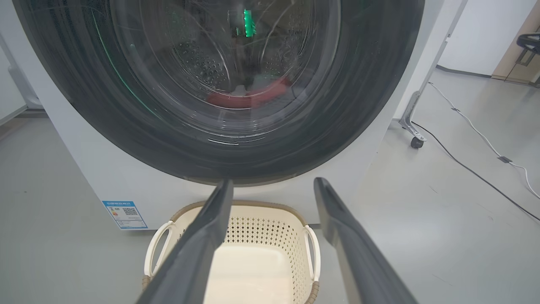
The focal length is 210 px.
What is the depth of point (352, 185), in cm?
47.0
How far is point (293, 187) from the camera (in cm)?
46.3
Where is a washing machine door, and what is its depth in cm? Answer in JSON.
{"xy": [371, 84], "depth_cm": 28.9}
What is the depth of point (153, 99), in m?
0.313
